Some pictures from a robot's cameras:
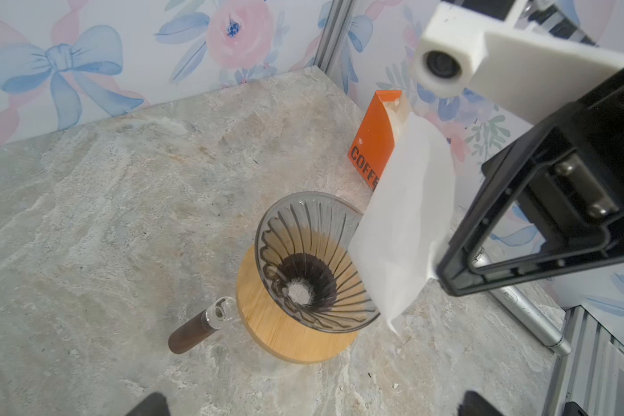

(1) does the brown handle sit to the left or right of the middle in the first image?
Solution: left
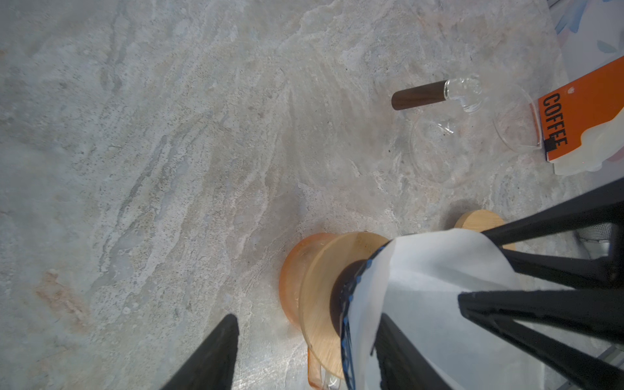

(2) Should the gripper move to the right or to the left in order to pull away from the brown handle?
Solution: left
